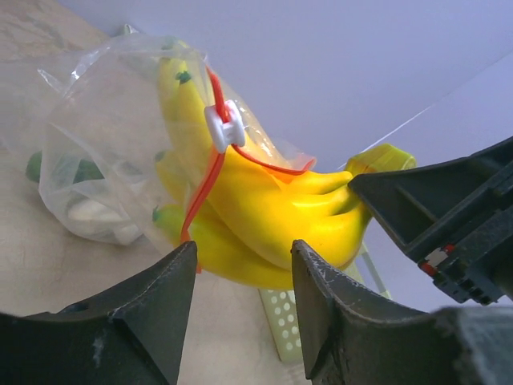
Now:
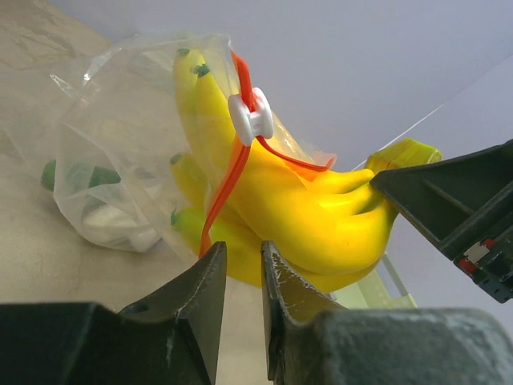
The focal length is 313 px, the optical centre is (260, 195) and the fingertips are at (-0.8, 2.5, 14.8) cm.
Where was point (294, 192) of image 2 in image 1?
[269, 194]
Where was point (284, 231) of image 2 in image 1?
[259, 230]
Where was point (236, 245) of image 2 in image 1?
[214, 242]
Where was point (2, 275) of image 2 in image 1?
out of view
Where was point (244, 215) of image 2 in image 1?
[222, 215]
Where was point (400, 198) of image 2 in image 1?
[374, 202]
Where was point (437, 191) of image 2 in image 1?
[407, 197]
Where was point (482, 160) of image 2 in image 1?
[450, 170]
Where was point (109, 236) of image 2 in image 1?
[93, 229]
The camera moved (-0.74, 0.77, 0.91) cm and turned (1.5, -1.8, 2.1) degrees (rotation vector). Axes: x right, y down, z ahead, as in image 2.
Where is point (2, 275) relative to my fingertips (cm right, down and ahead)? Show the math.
Same point in image 1: out of view, so can't triangulate
Depth by eye: about 21.2 cm
Right of the camera: about -17.8 cm
Down from the camera: about 5.5 cm
From the fingertips = (right, down, depth) - fingertips = (-17.8, 5.5, 21.2) - (-0.8, 2.5, 14.8) = (-17.0, 3.0, 6.4) cm
Between the fingers? no
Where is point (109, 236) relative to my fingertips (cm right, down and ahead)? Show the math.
Same point in image 1: (93, 229)
Lens distortion: small
Corrected for the turn = (93, 229) rotated by (-1.5, 1.8, -2.1) degrees = (106, 243)
Disparity in y = 243 - 236 = 7 px, too small to triangulate
Depth by eye: about 25.7 cm
Right of the camera = (x - centre x) * depth / focal length = (109 - 260) * 25.7 / 313 = -12.4 cm
Down from the camera = (y - centre y) * depth / focal length = (236 - 195) * 25.7 / 313 = 3.4 cm
From the fingertips = (right, down, depth) - fingertips = (-12.4, 3.4, 25.7) - (-0.8, 2.5, 14.8) = (-11.6, 0.9, 10.9) cm
Between the fingers? no
